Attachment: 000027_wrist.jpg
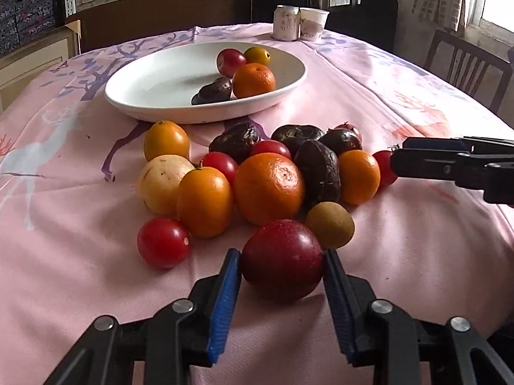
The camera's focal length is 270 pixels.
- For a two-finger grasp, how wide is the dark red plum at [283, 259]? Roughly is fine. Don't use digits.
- three centimetres
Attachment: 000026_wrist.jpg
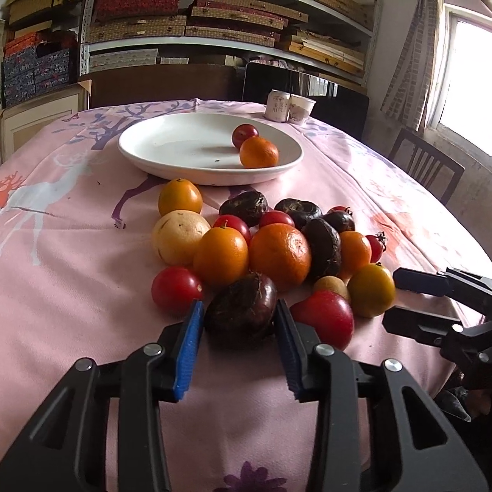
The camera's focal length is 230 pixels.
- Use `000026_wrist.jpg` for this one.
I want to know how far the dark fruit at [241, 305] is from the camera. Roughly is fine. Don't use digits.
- eleven centimetres
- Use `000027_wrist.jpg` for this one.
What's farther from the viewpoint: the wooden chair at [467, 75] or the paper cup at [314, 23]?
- the wooden chair
